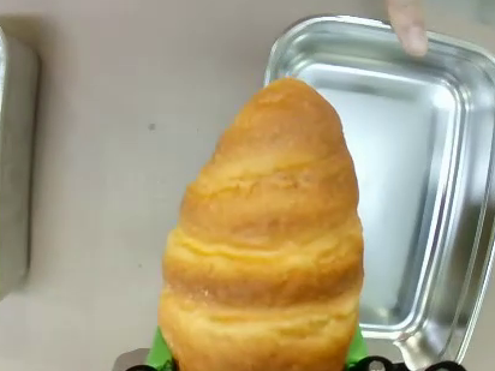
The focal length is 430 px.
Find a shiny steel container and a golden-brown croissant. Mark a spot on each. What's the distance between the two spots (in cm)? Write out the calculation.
Shiny steel container: pixel (451, 203), depth ~ 23.6 cm
Golden-brown croissant: pixel (262, 262), depth ~ 10.5 cm
Difference in the image plane ~ 12.3 cm
Depth difference = 23.6 - 10.5 = 13.1 cm
Straight-line distance = sqrt(difference in the image plane**2 + depth difference**2) = sqrt(12.3**2 + 13.1**2) = 18.0 cm
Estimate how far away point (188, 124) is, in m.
0.25
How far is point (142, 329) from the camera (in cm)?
27.2
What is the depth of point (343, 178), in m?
0.11
